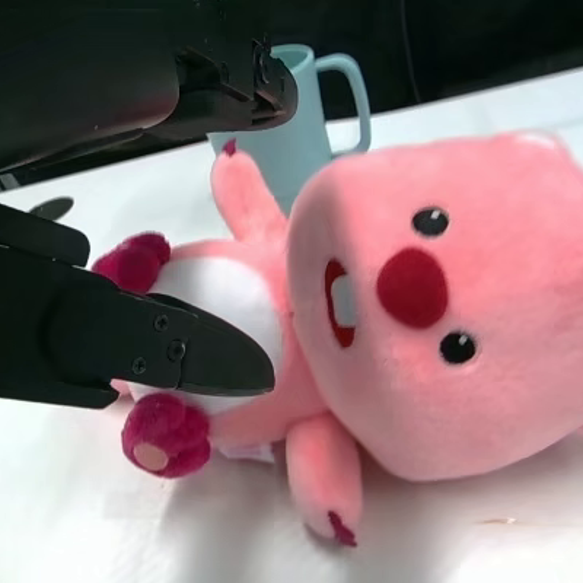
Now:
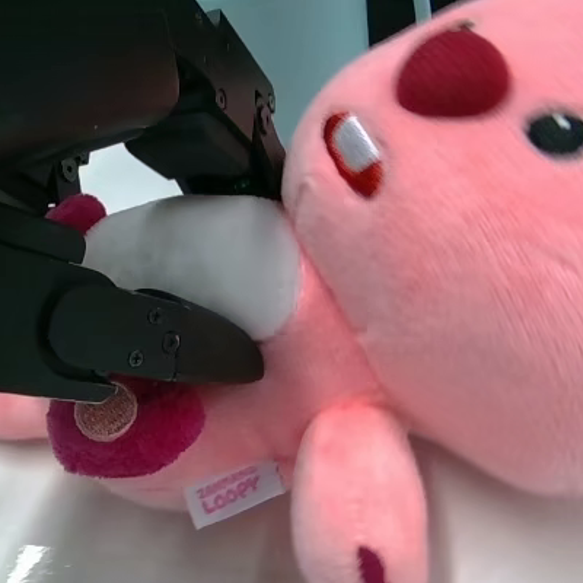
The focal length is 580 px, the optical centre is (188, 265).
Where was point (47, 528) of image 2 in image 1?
[126, 502]
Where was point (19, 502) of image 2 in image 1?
[104, 488]
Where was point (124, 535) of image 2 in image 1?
[179, 501]
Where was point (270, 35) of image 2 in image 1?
[251, 140]
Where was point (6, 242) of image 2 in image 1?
on the gripper
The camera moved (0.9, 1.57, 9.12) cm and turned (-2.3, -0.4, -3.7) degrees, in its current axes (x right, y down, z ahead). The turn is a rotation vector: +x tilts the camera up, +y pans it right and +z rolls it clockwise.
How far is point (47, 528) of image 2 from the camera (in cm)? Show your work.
Same point in image 1: (126, 502)
Lens distortion: small
Without the rotation = (126, 502) rotated by (2.3, 0.4, 3.7) degrees = (117, 471)
Parallax in x = 117 - 47 = 70 px
Pixels from centre = 117 - 188 = -71 px
Depth = (focal length * move right - pixels from centre * move ahead) / parallax = (580 * 0.9 - (-71) * 9.12) / 70 = (522 - (-647.52)) / 70 = 1169.52 / 70 = 16.7 cm
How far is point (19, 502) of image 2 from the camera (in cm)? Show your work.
Same point in image 1: (104, 488)
Lens distortion: small
Without the rotation = (104, 488) rotated by (2.3, 0.4, 3.7) degrees = (96, 456)
Parallax in x = 96 - 19 = 77 px
Pixels from centre = 96 - 188 = -92 px
Depth = (focal length * move right - pixels from centre * move ahead) / parallax = (580 * 0.9 - (-92) * 9.12) / 77 = (522 - (-839.04)) / 77 = 1361.04 / 77 = 17.7 cm
